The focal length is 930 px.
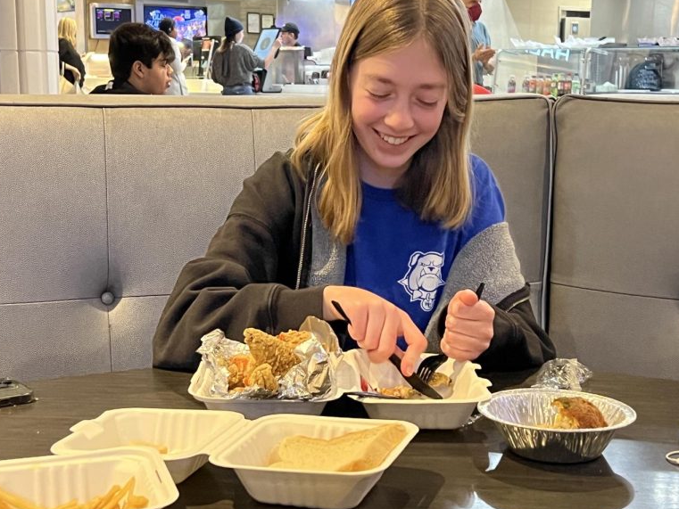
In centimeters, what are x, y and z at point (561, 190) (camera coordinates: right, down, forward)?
(50, -15, 210)

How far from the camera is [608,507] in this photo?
0.81m

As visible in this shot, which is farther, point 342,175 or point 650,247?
point 650,247

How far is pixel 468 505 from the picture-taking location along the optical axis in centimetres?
81

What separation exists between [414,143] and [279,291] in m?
0.34

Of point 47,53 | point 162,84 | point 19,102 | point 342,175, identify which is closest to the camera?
point 342,175

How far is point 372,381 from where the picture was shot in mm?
1138

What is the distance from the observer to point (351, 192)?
1.51 m

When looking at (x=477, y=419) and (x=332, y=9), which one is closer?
(x=477, y=419)

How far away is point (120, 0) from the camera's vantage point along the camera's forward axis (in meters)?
8.30

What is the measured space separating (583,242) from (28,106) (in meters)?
1.22

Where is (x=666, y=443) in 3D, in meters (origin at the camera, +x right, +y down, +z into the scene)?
(0.35, 0.20, 0.99)

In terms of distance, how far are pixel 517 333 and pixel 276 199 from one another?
1.53 feet

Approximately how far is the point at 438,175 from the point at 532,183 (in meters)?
0.64

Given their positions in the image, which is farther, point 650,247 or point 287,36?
point 287,36

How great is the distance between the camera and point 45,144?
1.85 meters

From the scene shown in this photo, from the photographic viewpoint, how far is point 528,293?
1.51m

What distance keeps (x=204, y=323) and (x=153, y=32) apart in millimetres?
3197

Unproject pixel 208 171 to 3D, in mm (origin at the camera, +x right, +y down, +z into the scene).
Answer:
(-278, -176, 1959)

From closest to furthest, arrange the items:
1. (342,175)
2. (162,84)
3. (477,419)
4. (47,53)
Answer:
(477,419) < (342,175) < (47,53) < (162,84)

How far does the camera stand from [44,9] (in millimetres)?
2941

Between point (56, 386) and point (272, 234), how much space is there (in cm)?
46

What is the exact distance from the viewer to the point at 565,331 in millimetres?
2101
